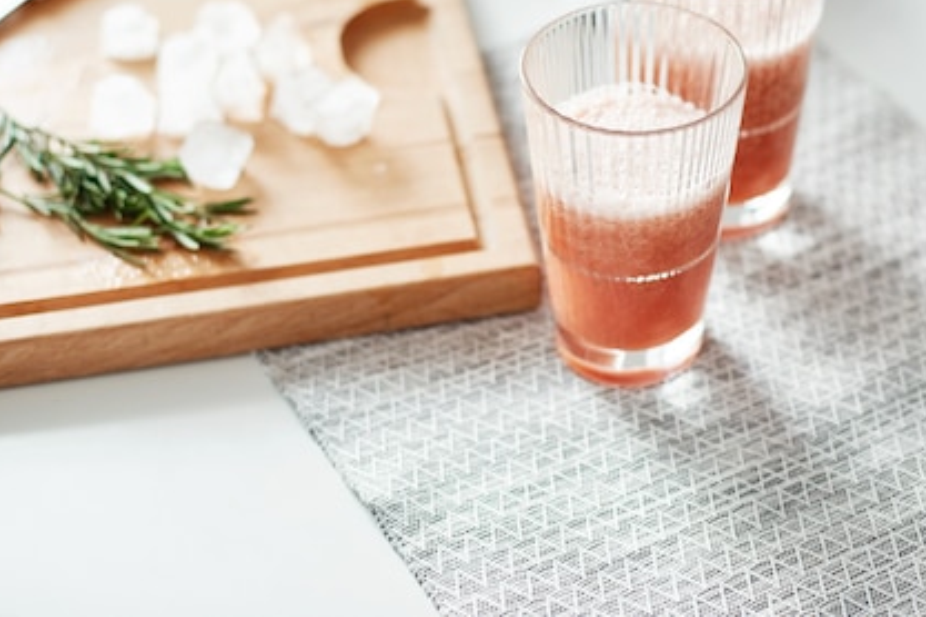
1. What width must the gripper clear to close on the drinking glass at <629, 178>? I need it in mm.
71mm
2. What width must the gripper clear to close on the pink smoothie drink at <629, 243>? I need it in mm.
65mm
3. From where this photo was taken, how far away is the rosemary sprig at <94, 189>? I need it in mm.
982mm
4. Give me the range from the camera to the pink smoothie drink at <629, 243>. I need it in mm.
907mm
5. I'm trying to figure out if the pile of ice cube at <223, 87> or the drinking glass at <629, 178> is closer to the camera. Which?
the drinking glass
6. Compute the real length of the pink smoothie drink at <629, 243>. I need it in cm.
11.1cm
